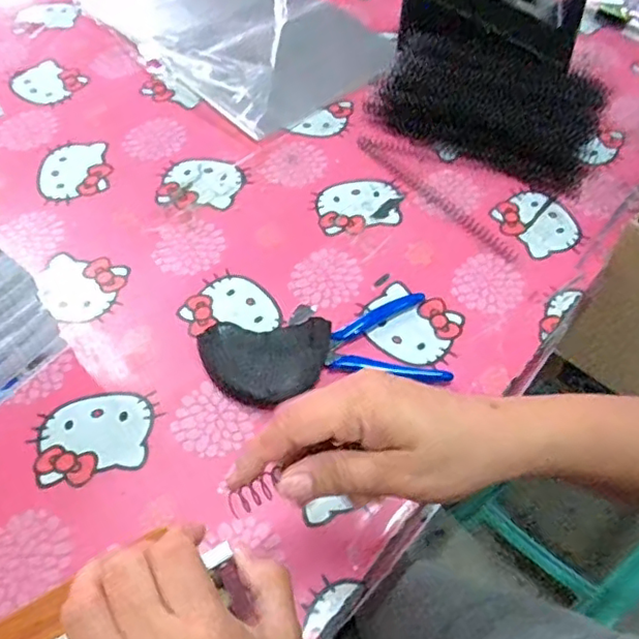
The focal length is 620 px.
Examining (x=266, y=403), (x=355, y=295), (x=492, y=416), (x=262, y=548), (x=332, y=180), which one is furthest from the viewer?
(x=332, y=180)

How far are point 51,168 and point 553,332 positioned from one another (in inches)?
20.19

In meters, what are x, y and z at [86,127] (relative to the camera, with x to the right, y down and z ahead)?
(-0.253, -0.208, 0.669)

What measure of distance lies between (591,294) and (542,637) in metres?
0.300

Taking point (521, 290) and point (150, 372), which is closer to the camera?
point (150, 372)

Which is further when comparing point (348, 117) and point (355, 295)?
point (348, 117)

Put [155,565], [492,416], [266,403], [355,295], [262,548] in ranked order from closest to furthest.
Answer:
1. [155,565]
2. [492,416]
3. [262,548]
4. [266,403]
5. [355,295]

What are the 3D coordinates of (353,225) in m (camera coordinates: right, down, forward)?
(0.032, -0.090, 0.592)

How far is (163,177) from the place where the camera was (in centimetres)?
62.4

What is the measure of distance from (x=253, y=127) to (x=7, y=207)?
263 mm

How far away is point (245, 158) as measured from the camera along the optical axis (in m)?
0.644

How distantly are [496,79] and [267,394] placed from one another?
43.1cm

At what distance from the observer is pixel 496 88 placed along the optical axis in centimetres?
65.6

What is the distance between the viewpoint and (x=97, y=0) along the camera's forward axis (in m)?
0.821

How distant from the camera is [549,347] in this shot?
1.743 ft

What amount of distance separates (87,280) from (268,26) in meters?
0.429

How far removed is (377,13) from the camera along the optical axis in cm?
80.9

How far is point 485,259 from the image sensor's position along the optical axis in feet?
1.872

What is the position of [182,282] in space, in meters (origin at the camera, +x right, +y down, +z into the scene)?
(-0.122, -0.033, 0.549)

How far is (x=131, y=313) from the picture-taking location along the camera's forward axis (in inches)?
20.78

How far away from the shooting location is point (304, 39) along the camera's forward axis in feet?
2.500

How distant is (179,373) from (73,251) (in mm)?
169
